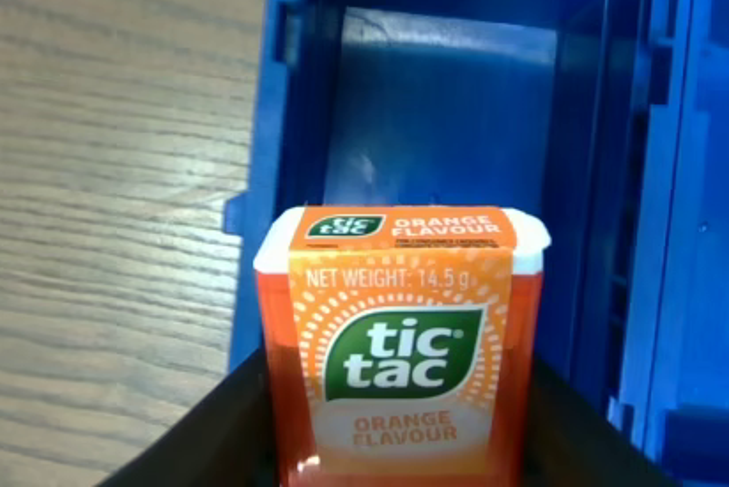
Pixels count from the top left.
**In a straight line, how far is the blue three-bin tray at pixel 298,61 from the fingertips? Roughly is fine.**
3 inches.

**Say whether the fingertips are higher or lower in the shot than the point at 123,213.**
Lower.

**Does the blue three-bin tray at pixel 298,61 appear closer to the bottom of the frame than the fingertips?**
No.

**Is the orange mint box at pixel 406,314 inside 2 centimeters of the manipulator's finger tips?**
No.

